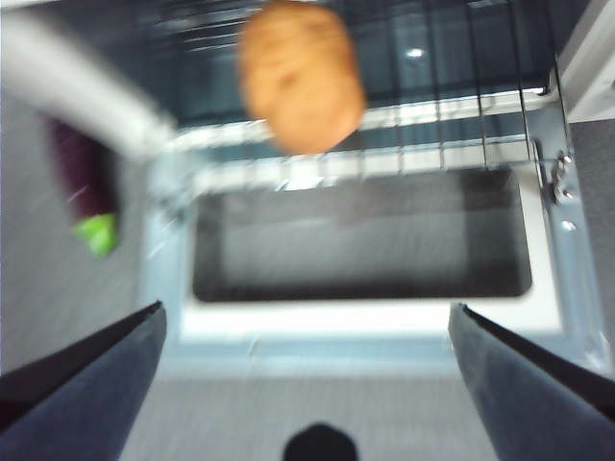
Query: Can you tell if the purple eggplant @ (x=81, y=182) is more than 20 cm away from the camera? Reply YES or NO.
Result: YES
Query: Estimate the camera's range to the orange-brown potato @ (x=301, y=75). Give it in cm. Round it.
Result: 21 cm
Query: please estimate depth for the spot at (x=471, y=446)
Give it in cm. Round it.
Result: 28 cm
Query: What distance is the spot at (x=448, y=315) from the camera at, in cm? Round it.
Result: 30 cm
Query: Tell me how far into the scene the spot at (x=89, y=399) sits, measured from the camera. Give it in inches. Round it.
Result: 4 in
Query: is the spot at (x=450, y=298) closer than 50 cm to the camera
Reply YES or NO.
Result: YES
